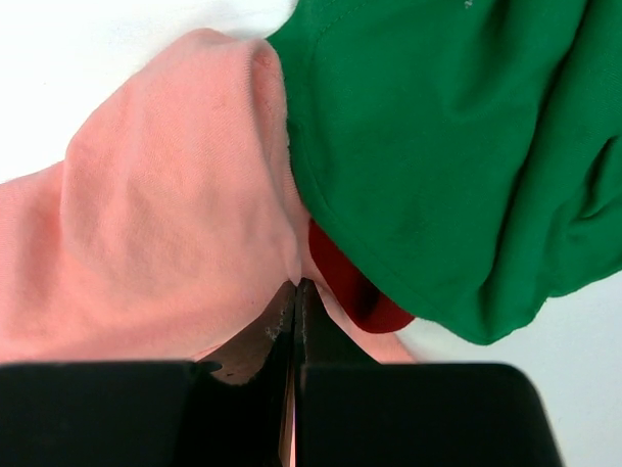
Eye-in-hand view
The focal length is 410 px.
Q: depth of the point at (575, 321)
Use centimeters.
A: 20.6 cm
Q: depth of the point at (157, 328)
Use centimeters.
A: 15.7 cm
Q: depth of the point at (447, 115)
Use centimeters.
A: 12.1 cm
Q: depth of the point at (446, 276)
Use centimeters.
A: 14.8 cm
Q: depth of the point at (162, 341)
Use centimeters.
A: 15.9 cm
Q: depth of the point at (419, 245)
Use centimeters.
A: 14.2 cm
